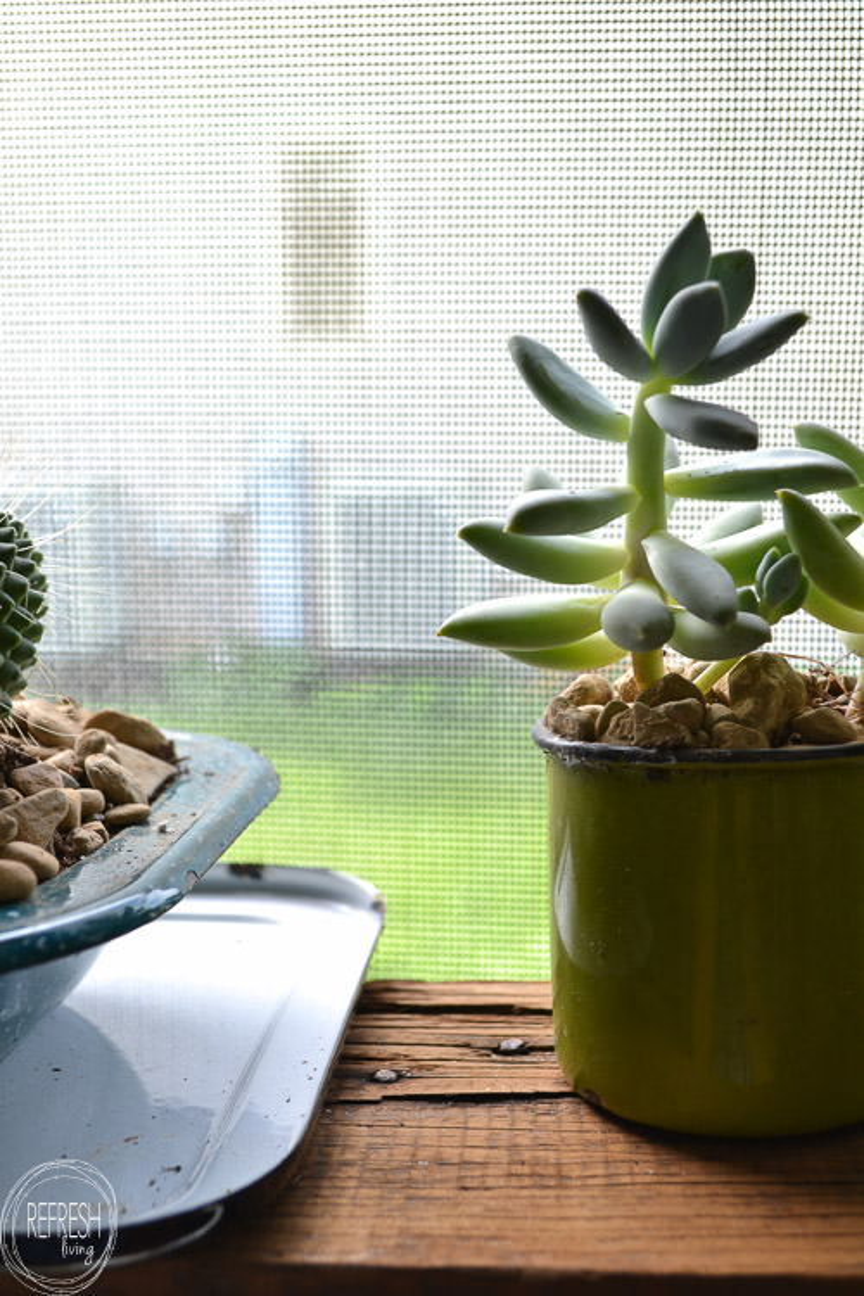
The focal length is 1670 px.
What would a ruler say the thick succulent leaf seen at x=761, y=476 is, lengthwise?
41 mm
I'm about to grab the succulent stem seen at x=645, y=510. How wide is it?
7 mm
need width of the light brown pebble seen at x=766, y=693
18 mm
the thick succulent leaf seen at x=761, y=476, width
11 mm
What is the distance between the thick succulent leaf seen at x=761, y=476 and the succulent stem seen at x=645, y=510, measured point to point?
29 mm
